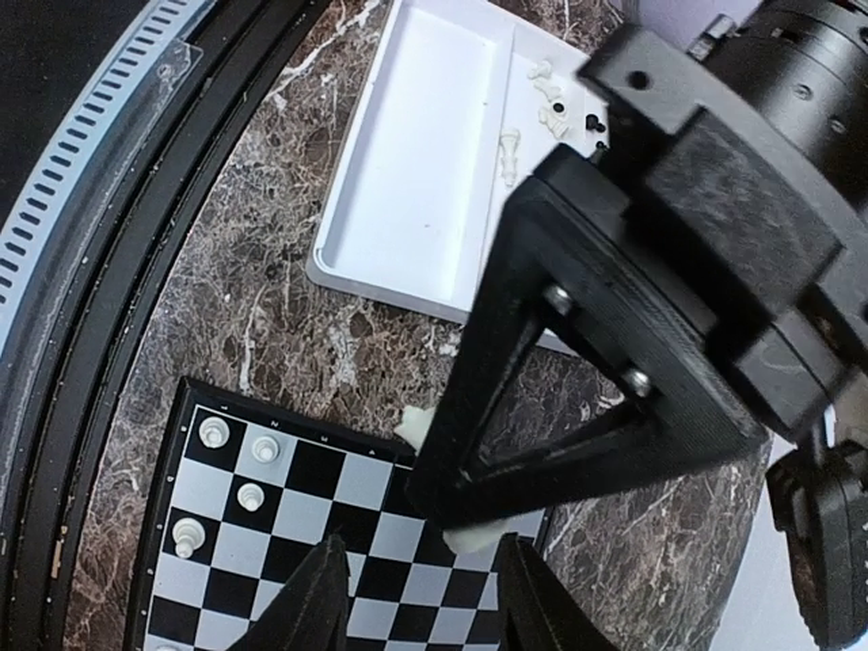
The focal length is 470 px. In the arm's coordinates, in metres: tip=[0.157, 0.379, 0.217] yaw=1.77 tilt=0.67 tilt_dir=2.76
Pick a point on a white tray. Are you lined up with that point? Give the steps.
White tray: at (417, 195)
Going straight down, the gripper lands at: (299, 443)
Error right in the picture ≈ 0.081 m
Error up in the picture ≈ 0.167 m
Picture right, in the arm's axes = (cos(yaw), sin(yaw)) = (cos(1.77), sin(1.77)) = (-0.198, 0.980)
Picture up, in the arm's axes = (-sin(yaw), cos(yaw)) = (-0.980, -0.198)
Move = error right * picture right + error up * picture up = 0.081 * (-0.198, 0.980) + 0.167 * (-0.980, -0.198) = (-0.180, 0.046) m
Goal = tip + move = (0.157, 0.379) + (-0.180, 0.046) = (-0.023, 0.425) m
Length of the move = sqrt((-0.180)^2 + 0.046^2) = 0.186 m
Lined up (within 0.02 m)? 0.186 >= 0.02, so no
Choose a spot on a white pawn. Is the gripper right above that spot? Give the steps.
White pawn: at (187, 535)
Going straight down, the gripper lands at: (299, 443)
Error right in the picture ≈ -0.070 m
Error up in the picture ≈ -0.054 m
Picture right, in the arm's axes = (cos(yaw), sin(yaw)) = (cos(1.77), sin(1.77)) = (-0.198, 0.980)
Picture up, in the arm's axes = (-sin(yaw), cos(yaw)) = (-0.980, -0.198)
Move = error right * picture right + error up * picture up = -0.070 * (-0.198, 0.980) + (-0.054) * (-0.980, -0.198) = (0.067, -0.058) m
Goal = tip + move = (0.157, 0.379) + (0.067, -0.058) = (0.224, 0.321) m
Length of the move = sqrt(0.067^2 + (-0.058)^2) = 0.089 m
Lined up (within 0.02 m)? 0.089 >= 0.02, so no
